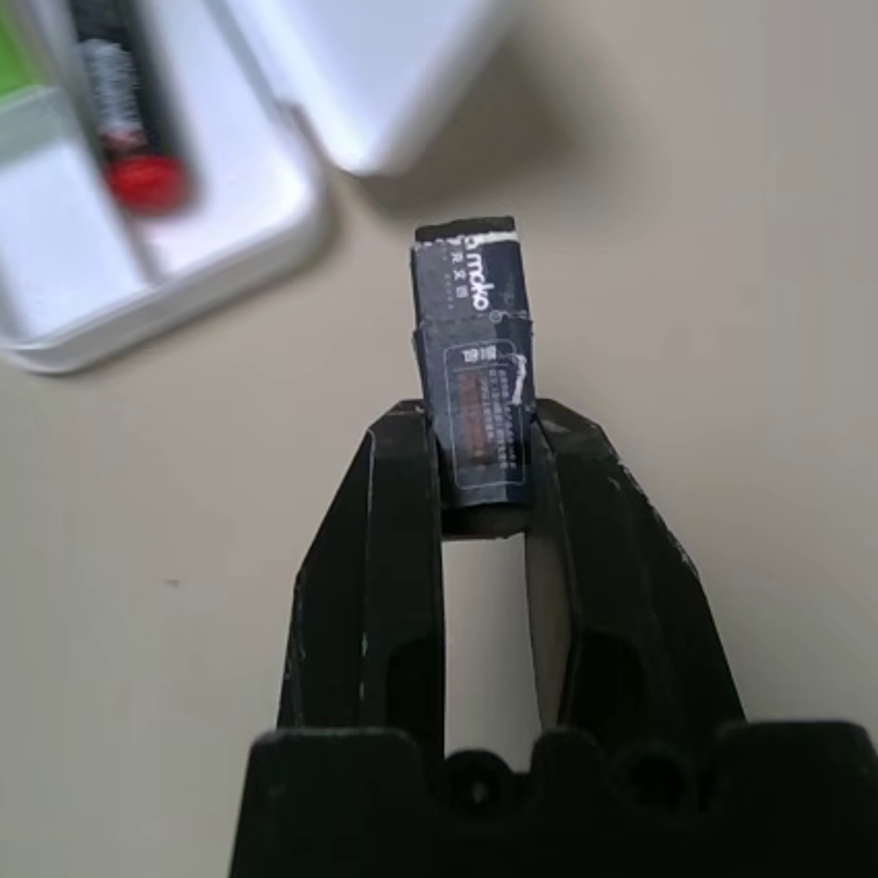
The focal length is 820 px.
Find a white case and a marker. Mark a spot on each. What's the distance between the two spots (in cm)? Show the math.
White case: pixel (346, 5), depth ≈ 18.5 cm
Marker: pixel (147, 176), depth ≈ 19.2 cm
Difference across the image ≈ 6.0 cm
Depth difference = 19.2 - 18.5 = 0.7 cm
Distance = √(difference across the image² + depth difference²) = √(6.0² + 0.7²) = 6.0 cm
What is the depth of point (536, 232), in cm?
21.1
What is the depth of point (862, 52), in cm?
22.6
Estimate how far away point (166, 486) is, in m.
0.186
